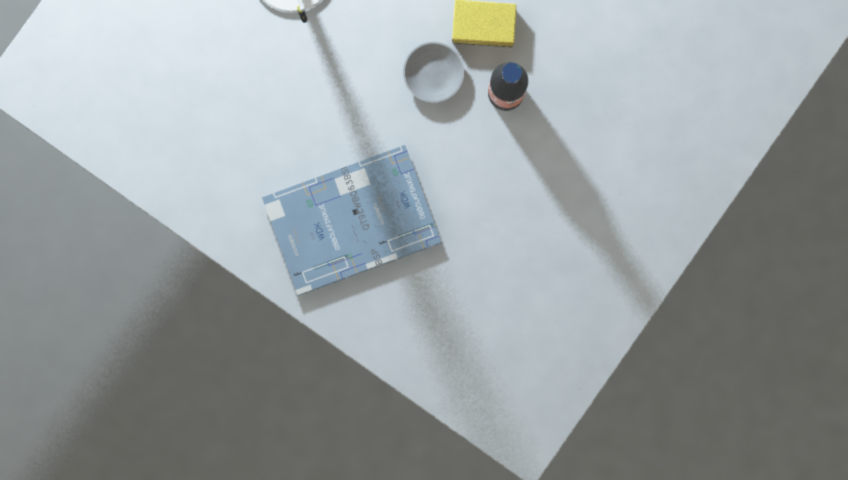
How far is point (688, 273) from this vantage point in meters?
3.890

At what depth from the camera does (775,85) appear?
125.43 inches

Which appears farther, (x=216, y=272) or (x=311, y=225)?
(x=216, y=272)

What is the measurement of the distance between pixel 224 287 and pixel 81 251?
0.975 ft

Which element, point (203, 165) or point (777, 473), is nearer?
point (203, 165)

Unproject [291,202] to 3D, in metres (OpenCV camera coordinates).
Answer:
(-0.216, -0.061, 3.156)

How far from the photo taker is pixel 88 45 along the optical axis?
3193 millimetres

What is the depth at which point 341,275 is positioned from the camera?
314.9 cm

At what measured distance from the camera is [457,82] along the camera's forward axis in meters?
3.170

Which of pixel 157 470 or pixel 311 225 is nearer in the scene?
pixel 311 225

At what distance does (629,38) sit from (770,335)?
937 mm

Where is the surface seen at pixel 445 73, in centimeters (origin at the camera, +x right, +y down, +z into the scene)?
(3.5, -27.4, 318.5)

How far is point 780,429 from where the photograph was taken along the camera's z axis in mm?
3871

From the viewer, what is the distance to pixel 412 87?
317.0 cm

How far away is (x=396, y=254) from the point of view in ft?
10.337

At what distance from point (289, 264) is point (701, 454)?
1.124 meters

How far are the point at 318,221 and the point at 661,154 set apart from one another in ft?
1.880
